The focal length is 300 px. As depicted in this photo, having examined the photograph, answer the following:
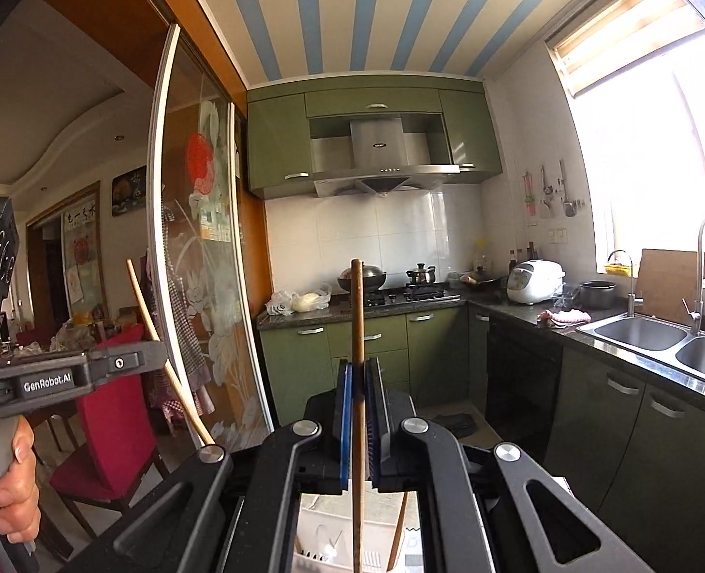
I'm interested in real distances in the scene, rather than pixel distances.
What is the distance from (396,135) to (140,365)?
2.081m

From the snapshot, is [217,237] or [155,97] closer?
[155,97]

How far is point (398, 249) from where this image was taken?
2.226m

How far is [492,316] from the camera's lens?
1404mm

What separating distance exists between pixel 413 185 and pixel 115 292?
280.8 centimetres

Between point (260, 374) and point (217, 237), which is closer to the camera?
point (217, 237)

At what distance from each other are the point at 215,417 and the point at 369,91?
2084 mm

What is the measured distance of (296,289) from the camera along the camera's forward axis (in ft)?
7.261

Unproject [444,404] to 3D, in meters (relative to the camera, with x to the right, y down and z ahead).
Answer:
(0.616, 0.783, 1.815)

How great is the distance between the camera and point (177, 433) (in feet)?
5.673

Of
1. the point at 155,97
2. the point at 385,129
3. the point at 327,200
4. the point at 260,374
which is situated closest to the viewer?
the point at 155,97

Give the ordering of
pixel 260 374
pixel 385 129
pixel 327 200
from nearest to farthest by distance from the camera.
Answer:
pixel 260 374 → pixel 385 129 → pixel 327 200

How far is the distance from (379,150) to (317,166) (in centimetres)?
51.1

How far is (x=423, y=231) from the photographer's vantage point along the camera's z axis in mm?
2226

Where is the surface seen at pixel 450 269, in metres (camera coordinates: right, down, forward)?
(0.765, -0.140, 2.249)

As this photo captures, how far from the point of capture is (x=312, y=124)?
182.0 centimetres

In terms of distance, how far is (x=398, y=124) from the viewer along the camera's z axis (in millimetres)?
1852

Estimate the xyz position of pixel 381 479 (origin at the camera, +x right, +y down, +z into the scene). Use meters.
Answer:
(0.007, 0.050, 0.065)

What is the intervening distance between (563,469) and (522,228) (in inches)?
60.53

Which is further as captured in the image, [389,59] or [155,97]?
[389,59]

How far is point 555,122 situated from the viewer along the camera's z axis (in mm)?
1235

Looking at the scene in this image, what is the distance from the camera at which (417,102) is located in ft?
5.745

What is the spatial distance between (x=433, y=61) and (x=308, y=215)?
148.2 centimetres
